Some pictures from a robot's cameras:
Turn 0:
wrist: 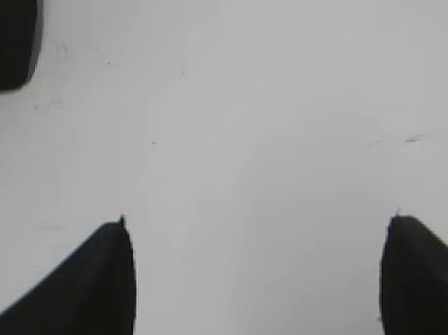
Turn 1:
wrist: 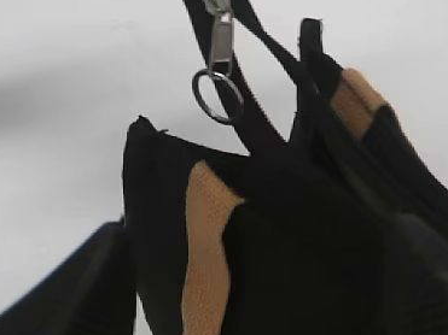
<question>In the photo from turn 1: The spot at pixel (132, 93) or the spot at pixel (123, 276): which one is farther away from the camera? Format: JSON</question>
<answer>{"answer": "spot at pixel (132, 93)"}</answer>
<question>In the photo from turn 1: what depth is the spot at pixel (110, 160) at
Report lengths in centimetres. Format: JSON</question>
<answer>{"answer_cm": 46.9}</answer>
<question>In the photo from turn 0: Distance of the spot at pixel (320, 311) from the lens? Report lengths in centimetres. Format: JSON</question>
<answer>{"answer_cm": 34.6}</answer>
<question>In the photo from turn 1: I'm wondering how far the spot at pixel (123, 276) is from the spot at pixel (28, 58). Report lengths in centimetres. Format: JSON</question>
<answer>{"answer_cm": 47.5}</answer>
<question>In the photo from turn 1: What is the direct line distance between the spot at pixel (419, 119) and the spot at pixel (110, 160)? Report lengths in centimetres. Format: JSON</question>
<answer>{"answer_cm": 25.0}</answer>
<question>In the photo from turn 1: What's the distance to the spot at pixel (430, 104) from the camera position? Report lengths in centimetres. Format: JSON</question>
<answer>{"answer_cm": 48.3}</answer>
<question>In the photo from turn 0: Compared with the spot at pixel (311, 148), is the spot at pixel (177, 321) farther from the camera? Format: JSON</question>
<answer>{"answer": false}</answer>
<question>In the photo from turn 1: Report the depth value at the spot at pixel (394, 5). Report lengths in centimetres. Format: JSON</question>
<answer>{"answer_cm": 55.8}</answer>
